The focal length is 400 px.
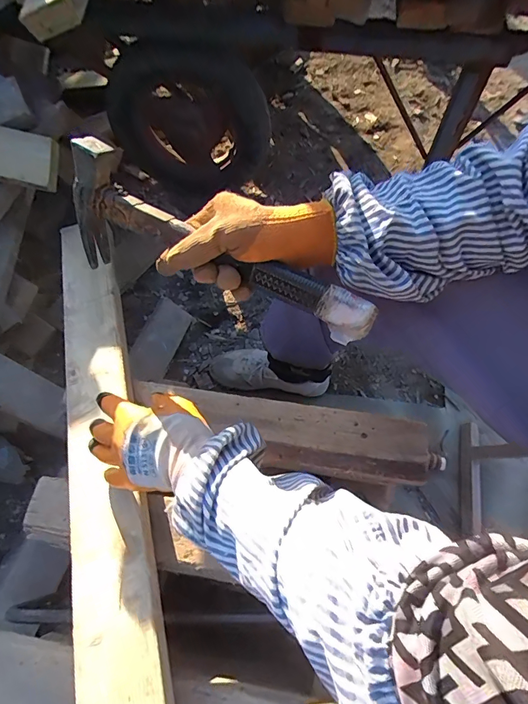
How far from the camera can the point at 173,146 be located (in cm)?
111.9

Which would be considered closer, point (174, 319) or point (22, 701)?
point (22, 701)

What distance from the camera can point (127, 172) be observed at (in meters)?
1.26

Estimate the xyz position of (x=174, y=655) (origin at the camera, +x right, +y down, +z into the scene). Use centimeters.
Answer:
(-11.3, 38.3, 50.9)

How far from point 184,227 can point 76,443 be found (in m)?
0.32

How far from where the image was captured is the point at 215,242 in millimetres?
379

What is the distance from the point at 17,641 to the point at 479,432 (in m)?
0.86

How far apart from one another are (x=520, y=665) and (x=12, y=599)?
791 millimetres

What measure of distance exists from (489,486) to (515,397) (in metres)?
0.47

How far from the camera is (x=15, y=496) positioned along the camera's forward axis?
0.84 meters

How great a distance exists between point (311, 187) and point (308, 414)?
819 millimetres

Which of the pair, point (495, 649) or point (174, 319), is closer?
point (495, 649)

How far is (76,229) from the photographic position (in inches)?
30.27

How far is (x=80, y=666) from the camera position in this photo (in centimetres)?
40.8

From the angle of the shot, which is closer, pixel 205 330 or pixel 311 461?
pixel 311 461

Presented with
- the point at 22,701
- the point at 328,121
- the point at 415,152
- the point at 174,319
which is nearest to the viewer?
the point at 22,701

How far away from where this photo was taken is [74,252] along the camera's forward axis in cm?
71.9

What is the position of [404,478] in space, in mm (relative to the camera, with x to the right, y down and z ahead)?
(192, 173, 552)

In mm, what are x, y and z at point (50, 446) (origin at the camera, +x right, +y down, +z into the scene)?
(-473, 208, 893)

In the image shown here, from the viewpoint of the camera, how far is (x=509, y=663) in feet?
0.51

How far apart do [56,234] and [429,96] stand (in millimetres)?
1168

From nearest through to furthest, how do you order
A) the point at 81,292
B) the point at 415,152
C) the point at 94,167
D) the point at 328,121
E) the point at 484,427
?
1. the point at 94,167
2. the point at 81,292
3. the point at 484,427
4. the point at 415,152
5. the point at 328,121

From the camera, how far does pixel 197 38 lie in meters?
0.88
